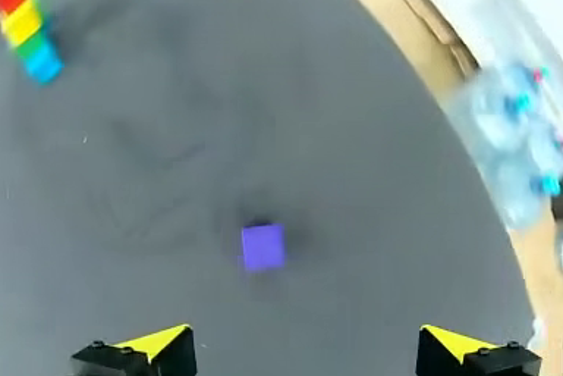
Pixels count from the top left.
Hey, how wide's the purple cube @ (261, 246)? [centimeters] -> 3.1 centimeters
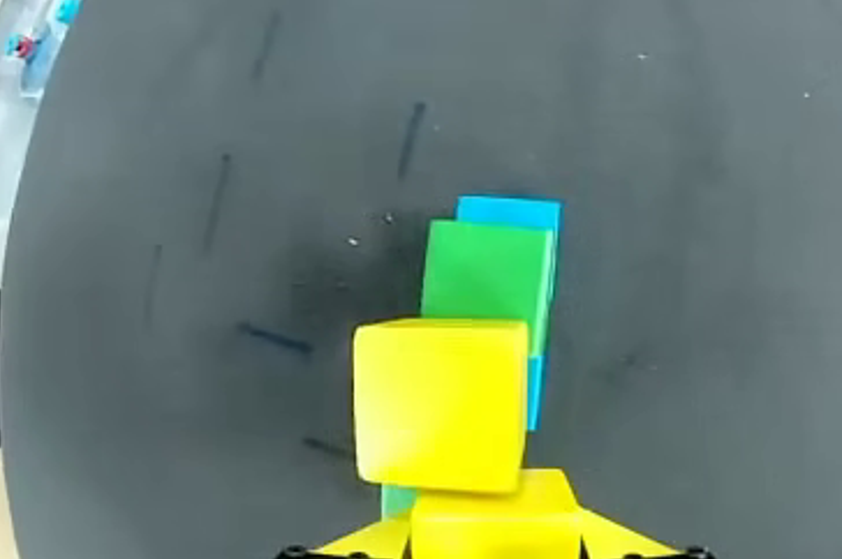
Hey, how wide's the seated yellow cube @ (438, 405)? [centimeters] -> 3.2 centimeters
